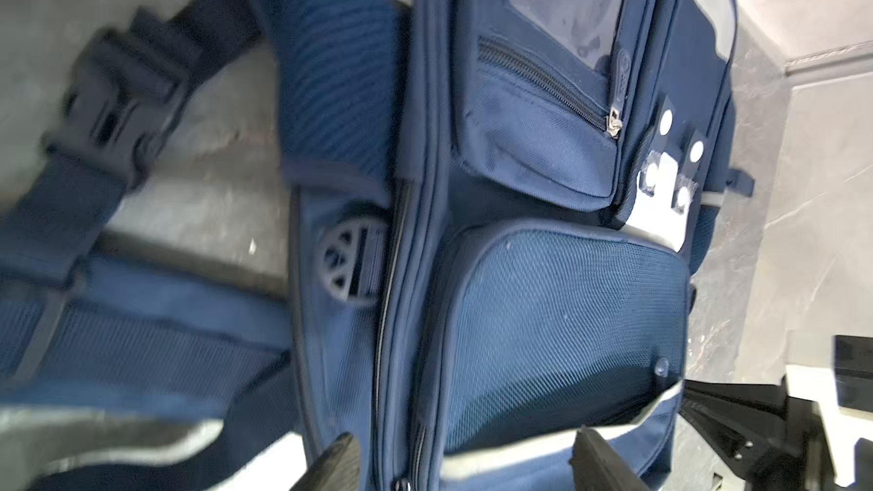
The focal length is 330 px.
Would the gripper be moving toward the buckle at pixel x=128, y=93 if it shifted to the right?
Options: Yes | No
No
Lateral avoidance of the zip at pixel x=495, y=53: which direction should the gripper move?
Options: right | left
left
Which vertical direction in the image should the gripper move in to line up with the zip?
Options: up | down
up
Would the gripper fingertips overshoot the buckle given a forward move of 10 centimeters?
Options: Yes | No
Yes
